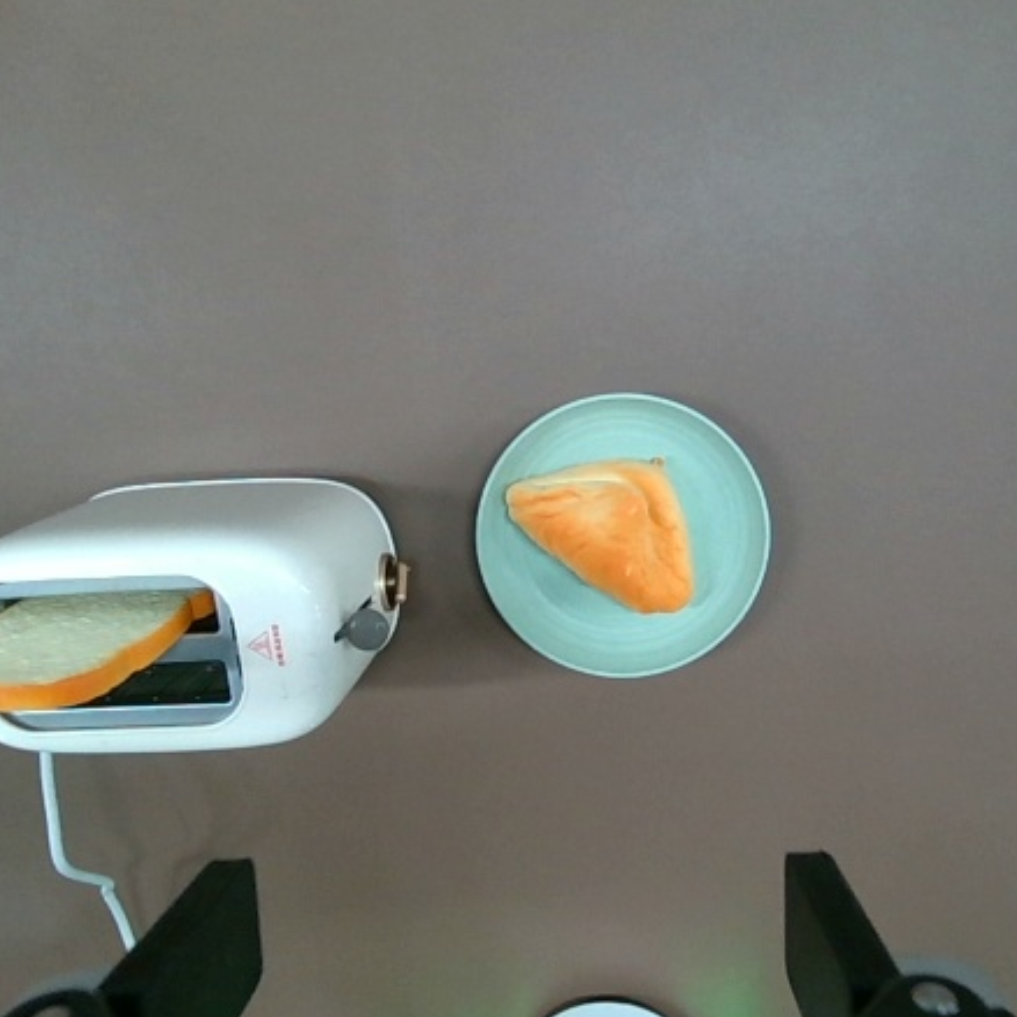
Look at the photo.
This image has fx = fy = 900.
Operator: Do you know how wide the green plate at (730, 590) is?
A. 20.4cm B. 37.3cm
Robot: A
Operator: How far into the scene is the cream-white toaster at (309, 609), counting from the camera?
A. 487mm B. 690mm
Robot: A
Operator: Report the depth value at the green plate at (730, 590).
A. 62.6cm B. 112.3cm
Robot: A
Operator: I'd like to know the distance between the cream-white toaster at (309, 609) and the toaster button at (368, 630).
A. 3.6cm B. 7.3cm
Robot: A
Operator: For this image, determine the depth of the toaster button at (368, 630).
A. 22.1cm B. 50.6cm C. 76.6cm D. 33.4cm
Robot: B
